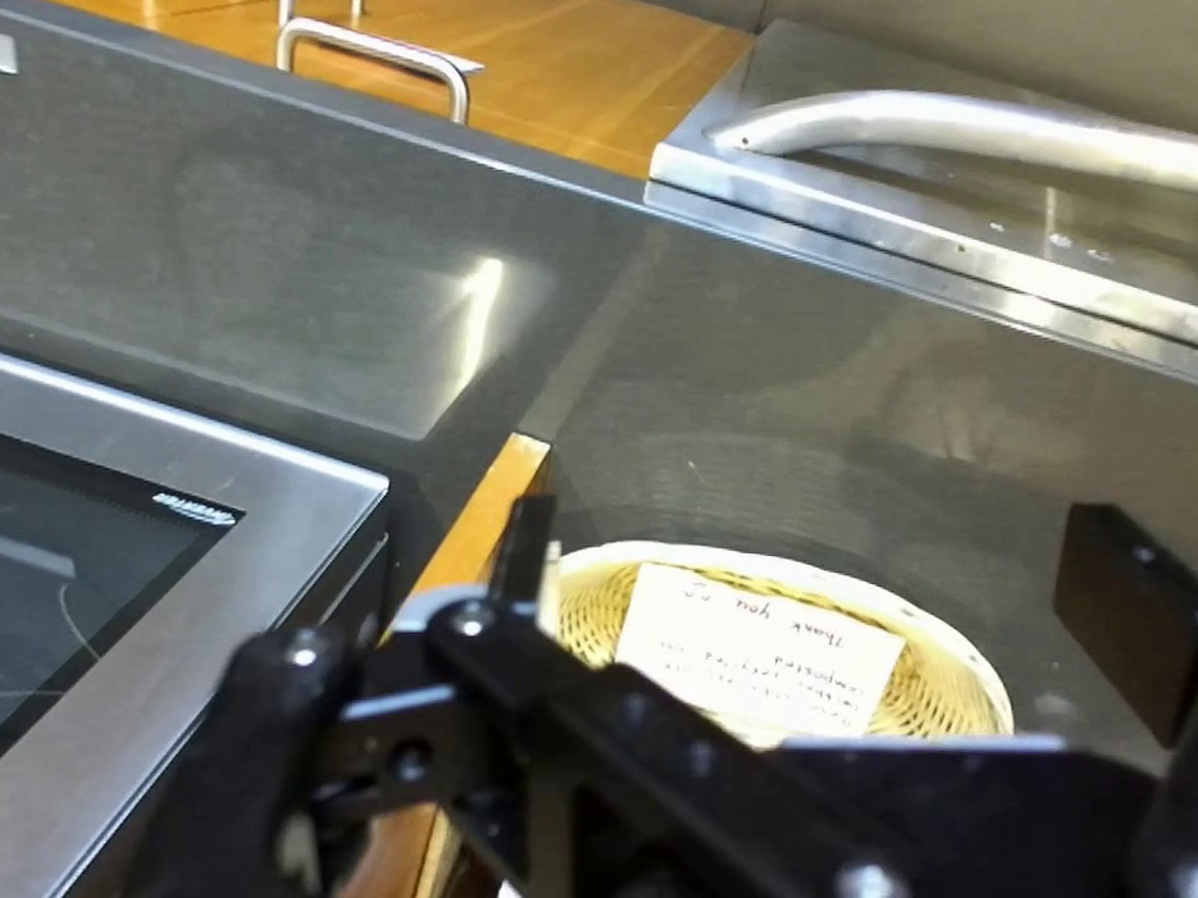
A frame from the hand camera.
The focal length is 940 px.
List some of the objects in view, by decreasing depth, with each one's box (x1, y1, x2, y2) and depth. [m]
- white paper note: [616, 564, 905, 737], 0.449 m
- yellow wicker basket: [539, 542, 1013, 747], 0.425 m

